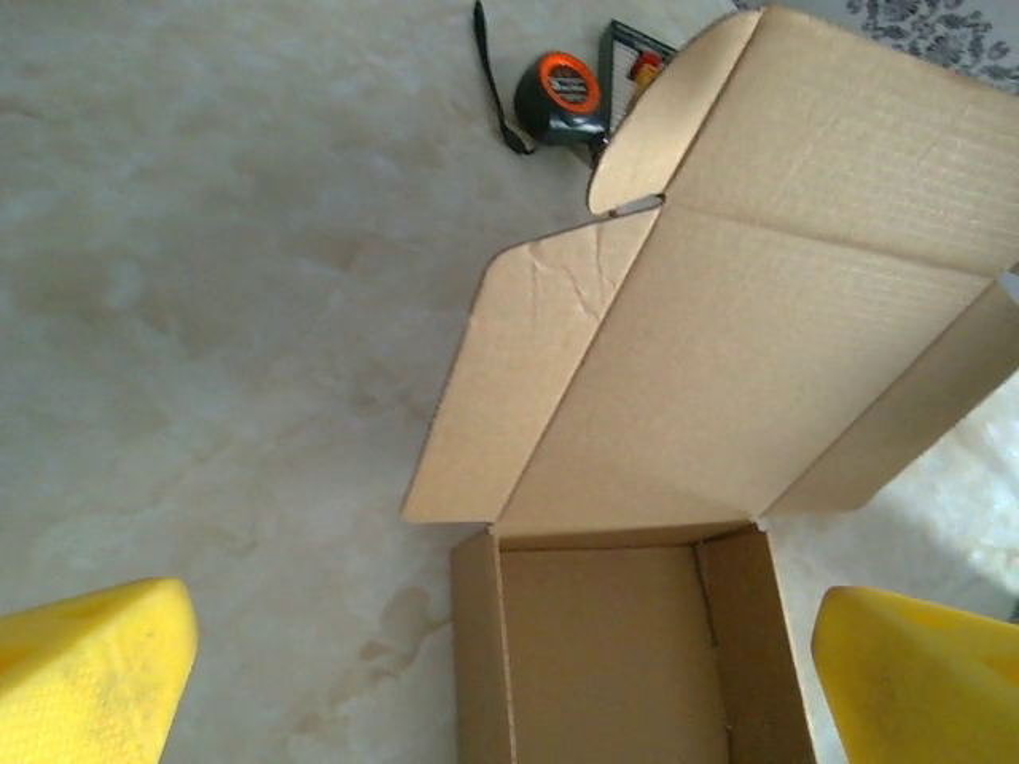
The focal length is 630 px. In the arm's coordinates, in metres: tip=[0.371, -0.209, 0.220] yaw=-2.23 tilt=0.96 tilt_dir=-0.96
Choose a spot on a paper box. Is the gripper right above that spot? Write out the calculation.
Paper box: at (717, 366)
Spot straight below the gripper: (314, 658)
Gap right in the image ≈ 0.108 m
Gap up in the image ≈ 0.094 m
Image right, in the arm's axes = (cos(yaw), sin(yaw)) = (cos(-2.23), sin(-2.23)) = (-0.612, -0.790)
Image up, in the arm's axes = (-sin(yaw), cos(yaw)) = (0.790, -0.612)
Move = gap right × image right + gap up × image up = 0.108 × (-0.612, -0.790) + 0.094 × (0.790, -0.612) = (0.008, -0.143) m
Goal = tip + move = (0.371, -0.209) + (0.008, -0.143) = (0.379, -0.352) m
Distance to move = √(0.008² + (-0.143)²) = 0.143 m
Lined up (within 0.02 m)? 0.143 ≥ 0.02, so no
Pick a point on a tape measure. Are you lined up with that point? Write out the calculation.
Tape measure: at (561, 93)
Spot straight below the gripper: (314, 658)
Gap right in the image ≈ 0.104 m
Gap up in the image ≈ 0.333 m
Image right, in the arm's axes = (cos(yaw), sin(yaw)) = (cos(-2.23), sin(-2.23)) = (-0.612, -0.790)
Image up, in the arm's axes = (-sin(yaw), cos(yaw)) = (0.790, -0.612)
Move = gap right × image right + gap up × image up = 0.104 × (-0.612, -0.790) + 0.333 × (0.790, -0.612) = (0.199, -0.286) m
Goal = tip + move = (0.371, -0.209) + (0.199, -0.286) = (0.570, -0.495) m
Distance to move = √(0.199² + (-0.286)²) = 0.348 m
Lined up (within 0.02 m)? 0.348 ≥ 0.02, so no
